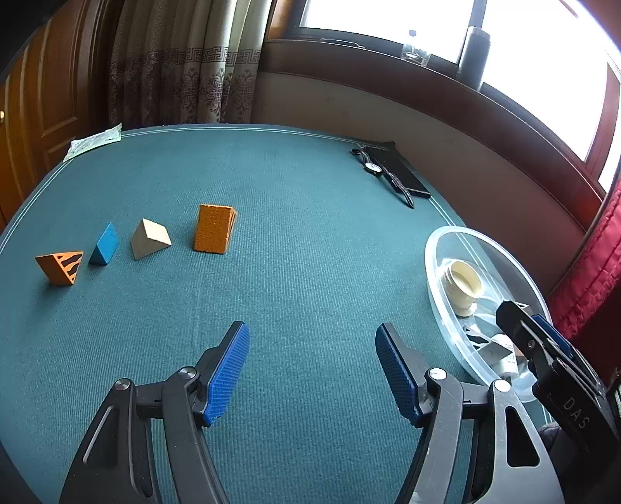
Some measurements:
- What's the distance to point 360,73 from the camera position?
A) 433 millimeters B) 893 millimeters
- A
- How far does point 130,283 lie from the point of view of this shot?
A) 154 millimeters B) 103 millimeters
- A
- For this photo, is point 183,335 or point 258,463 closer to the camera?
A) point 258,463 B) point 183,335
- A
- Camera distance of point 297,236?
A) 232 millimeters B) 2233 millimeters C) 493 millimeters D) 1049 millimeters
- A
- If you measured straight from point 258,463 to point 360,73 with a ruler, what would you get?
A) 321 millimeters B) 681 millimeters
- B
- Which would the camera see as farther away: point 227,454 or point 205,228?
A) point 227,454 B) point 205,228
- B
- Report the point-to-point distance between point 227,454 and point 205,228.
A) 174 millimeters B) 295 millimeters
- A
